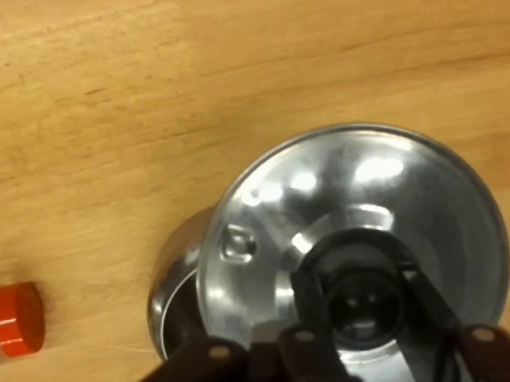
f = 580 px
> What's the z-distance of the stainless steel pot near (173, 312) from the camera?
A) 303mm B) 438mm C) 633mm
A
